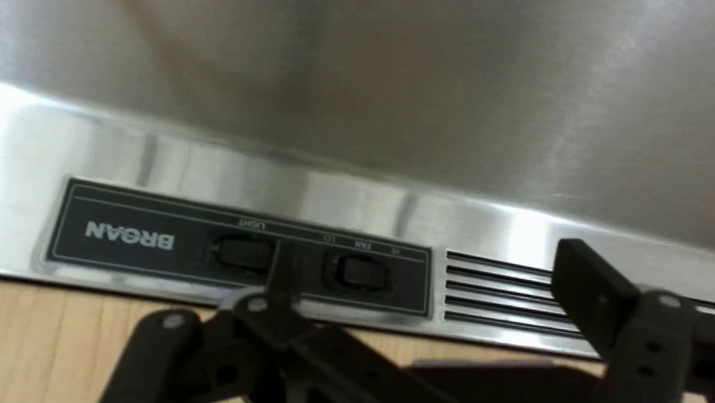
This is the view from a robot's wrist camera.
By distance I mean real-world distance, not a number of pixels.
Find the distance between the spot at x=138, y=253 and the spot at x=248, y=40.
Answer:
85mm
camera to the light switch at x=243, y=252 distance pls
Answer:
178mm
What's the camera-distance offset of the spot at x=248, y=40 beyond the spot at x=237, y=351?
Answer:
41mm
